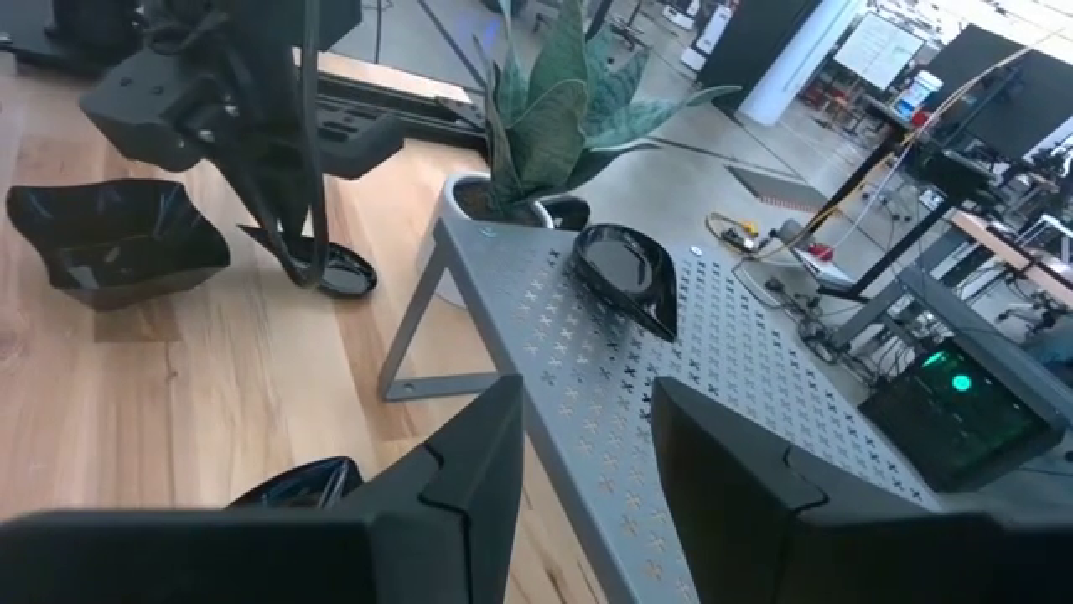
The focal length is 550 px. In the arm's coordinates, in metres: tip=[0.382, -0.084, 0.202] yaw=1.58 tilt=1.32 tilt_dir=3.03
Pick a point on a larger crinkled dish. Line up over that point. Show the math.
Larger crinkled dish: pixel (109, 244)
Spot straight below the gripper: below the picture
Offset right in the picture ≈ -0.211 m
Offset up in the picture ≈ 0.205 m
Picture right, in the arm's axes = (cos(yaw), sin(yaw)) = (cos(1.58), sin(1.58)) = (-0.009, 1.000)
Picture up, in the arm's axes = (-sin(yaw), cos(yaw)) = (-1.000, -0.009)
Move = offset right · picture right + offset up · picture up = -0.211 · (-0.009, 1.000) + 0.205 · (-1.000, -0.009) = (-0.203, -0.213) m
Goal = tip + move = (0.382, -0.084) + (-0.203, -0.213) = (0.179, -0.297) m
Length of the move = √((-0.203)² + (-0.213)²) = 0.294 m
Lined up before the move (within 0.02 m)? 0.294 ≥ 0.02, so no
